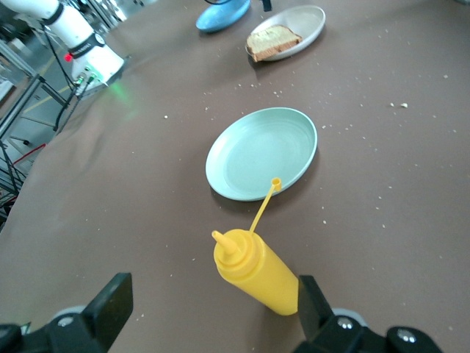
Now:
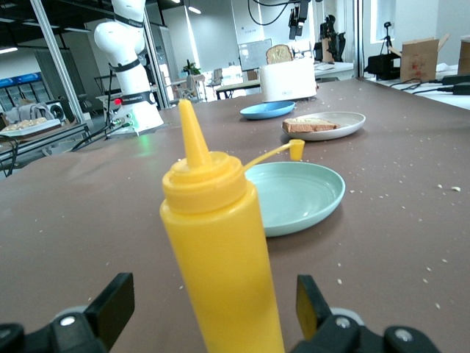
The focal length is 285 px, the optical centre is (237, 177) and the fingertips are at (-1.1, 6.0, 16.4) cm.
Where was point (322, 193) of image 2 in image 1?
[301, 136]
